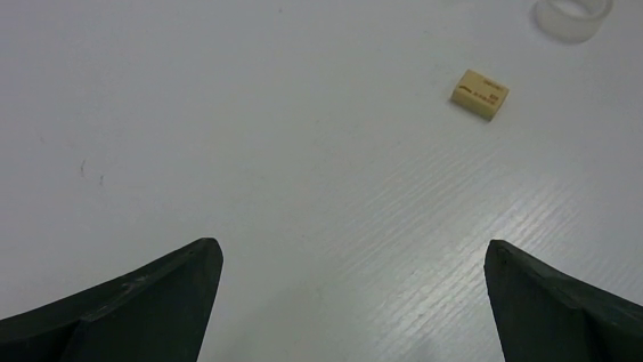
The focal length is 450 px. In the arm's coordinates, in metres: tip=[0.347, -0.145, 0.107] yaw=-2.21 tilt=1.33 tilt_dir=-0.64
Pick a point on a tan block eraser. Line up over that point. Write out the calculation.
Tan block eraser: pixel (477, 94)
Where the gripper would land: (360, 315)
Error right in the picture ≈ 0.078 m
Error up in the picture ≈ 0.141 m
Picture right, in the arm's axes = (cos(yaw), sin(yaw)) = (cos(-2.21), sin(-2.21)) = (-0.597, -0.803)
Picture up, in the arm's axes = (-sin(yaw), cos(yaw)) = (0.803, -0.597)
Move = error right × picture right + error up × picture up = 0.078 × (-0.597, -0.803) + 0.141 × (0.803, -0.597) = (0.067, -0.147) m
Goal = tip + move = (0.347, -0.145) + (0.067, -0.147) = (0.414, -0.292) m
Length of the move = √(0.067² + (-0.147)²) = 0.162 m
Already lined up (within 0.02 m)? 0.162 ≥ 0.02, so no
